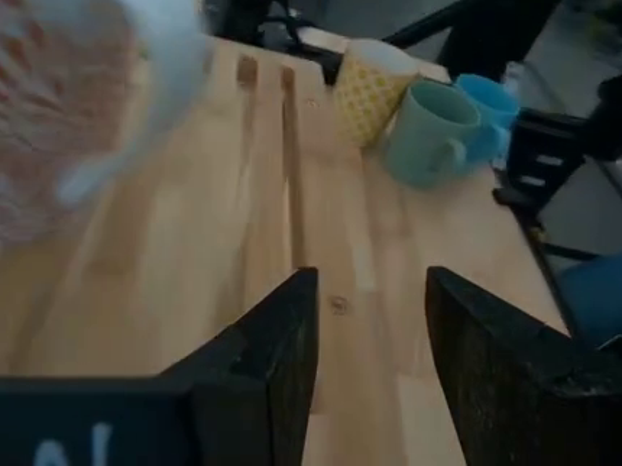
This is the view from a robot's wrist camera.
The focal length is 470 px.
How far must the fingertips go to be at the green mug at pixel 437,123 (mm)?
I'd put it at 398 millimetres.
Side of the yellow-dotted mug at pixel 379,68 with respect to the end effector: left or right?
Confirmed: right.
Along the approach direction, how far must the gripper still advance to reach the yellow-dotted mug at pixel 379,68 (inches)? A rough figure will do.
The yellow-dotted mug at pixel 379,68 is 17 inches ahead.
